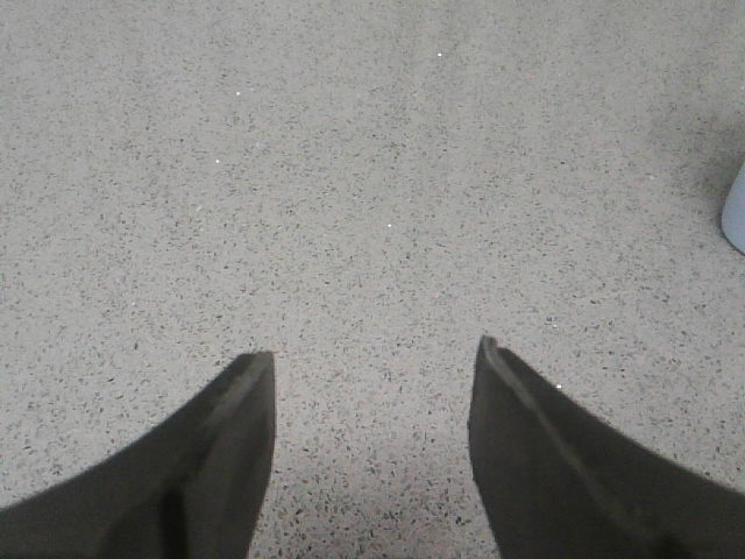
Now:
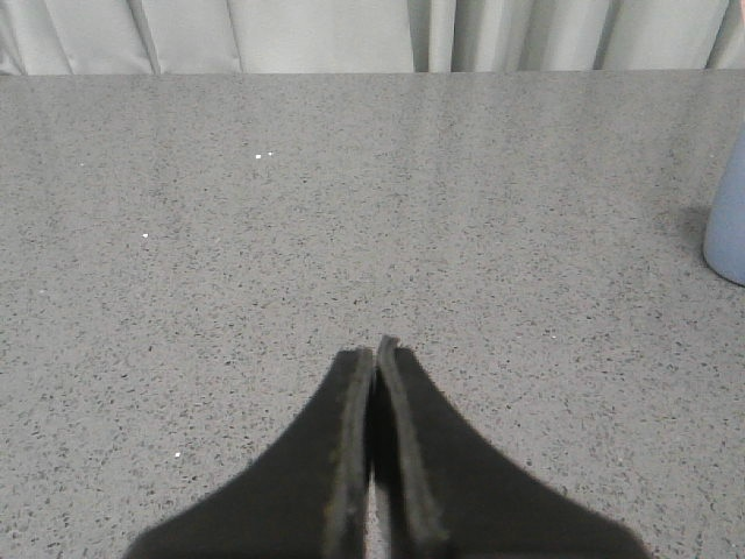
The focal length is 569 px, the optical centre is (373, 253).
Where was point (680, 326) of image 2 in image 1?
[687, 311]
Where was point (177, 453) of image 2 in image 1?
hidden
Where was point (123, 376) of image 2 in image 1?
[111, 380]
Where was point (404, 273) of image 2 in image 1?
[401, 248]
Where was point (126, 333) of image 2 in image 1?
[109, 328]
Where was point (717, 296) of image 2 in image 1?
[729, 273]
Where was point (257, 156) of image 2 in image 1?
[237, 93]
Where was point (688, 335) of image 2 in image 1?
[694, 323]
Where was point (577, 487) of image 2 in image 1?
hidden
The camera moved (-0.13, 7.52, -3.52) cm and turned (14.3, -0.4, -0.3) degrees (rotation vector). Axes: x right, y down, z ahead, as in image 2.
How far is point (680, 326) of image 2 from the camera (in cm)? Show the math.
Match in image 1: (687, 311)
Lens distortion: small
Without the rotation = (687, 311) rotated by (-14.3, 0.4, 0.3) degrees = (711, 464)
Shift in y = 464 − 326 = 138 px
Pixels from centre = 464 − 253 = 211 px
Depth = (focal length × move down − pixels from centre × move ahead) ÷ shift = (569 × 7.52 − 211 × (-3.52)) ÷ 138 = (4278.88 − (-742.72)) ÷ 138 = 5021.6 ÷ 138 = 36.4 cm
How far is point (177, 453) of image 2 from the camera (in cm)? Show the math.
Match in image 1: hidden, so can't triangulate
Depth ≈ 28.9 cm
